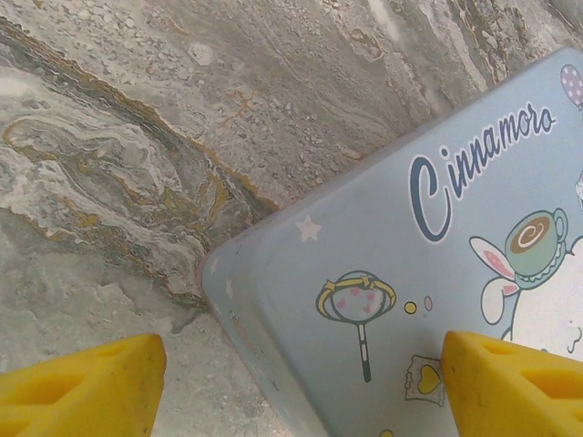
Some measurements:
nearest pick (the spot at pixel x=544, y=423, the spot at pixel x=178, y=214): spot at pixel x=544, y=423
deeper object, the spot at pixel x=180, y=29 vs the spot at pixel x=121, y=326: spot at pixel x=180, y=29
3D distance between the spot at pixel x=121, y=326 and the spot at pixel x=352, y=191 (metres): 0.098
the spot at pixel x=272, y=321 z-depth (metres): 0.075
